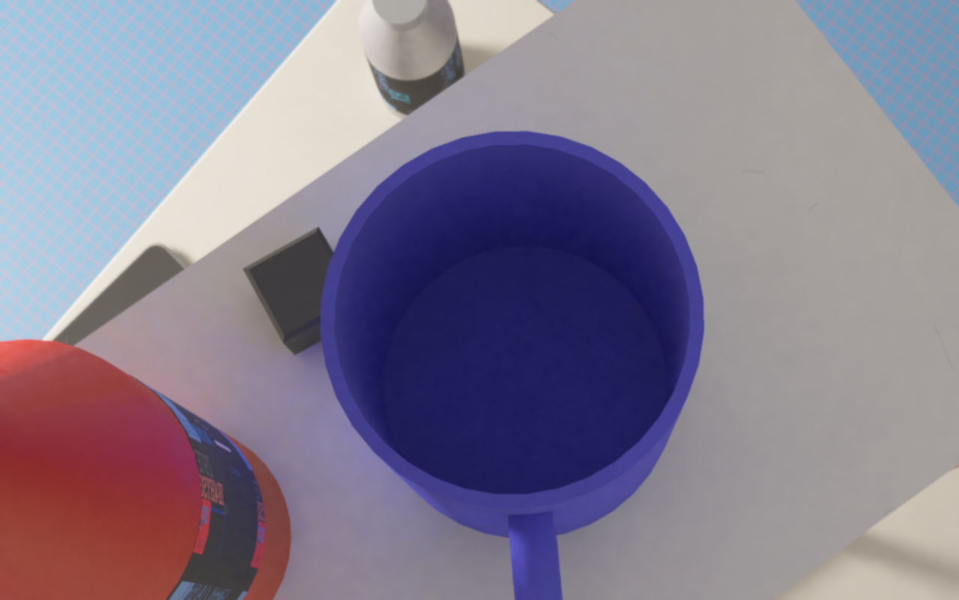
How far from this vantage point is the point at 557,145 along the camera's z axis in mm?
380

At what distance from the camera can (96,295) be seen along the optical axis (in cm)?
109.6

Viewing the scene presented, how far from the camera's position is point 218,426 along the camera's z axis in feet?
1.56

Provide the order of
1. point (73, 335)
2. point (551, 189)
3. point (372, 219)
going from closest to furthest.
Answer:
1. point (372, 219)
2. point (551, 189)
3. point (73, 335)

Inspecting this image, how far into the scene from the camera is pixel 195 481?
354 mm

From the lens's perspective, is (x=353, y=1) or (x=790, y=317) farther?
(x=353, y=1)

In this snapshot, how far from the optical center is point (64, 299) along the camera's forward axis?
1.79 m

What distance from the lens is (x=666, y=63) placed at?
0.49 metres

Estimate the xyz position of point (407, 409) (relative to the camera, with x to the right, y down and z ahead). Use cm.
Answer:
(-1.9, 2.9, 47.1)

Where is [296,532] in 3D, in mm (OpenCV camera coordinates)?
(-48, 61, 470)

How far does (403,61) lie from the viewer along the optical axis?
1007 mm

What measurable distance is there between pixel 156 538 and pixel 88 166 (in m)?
1.54

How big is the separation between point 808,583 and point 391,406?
24.82 inches

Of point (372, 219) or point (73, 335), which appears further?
point (73, 335)

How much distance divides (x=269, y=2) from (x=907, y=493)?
1.46 m

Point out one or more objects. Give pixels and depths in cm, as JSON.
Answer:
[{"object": "block", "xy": [294, 288], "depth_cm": 46.0}]

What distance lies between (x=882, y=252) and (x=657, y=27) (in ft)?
0.29

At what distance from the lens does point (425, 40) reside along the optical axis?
3.276 feet
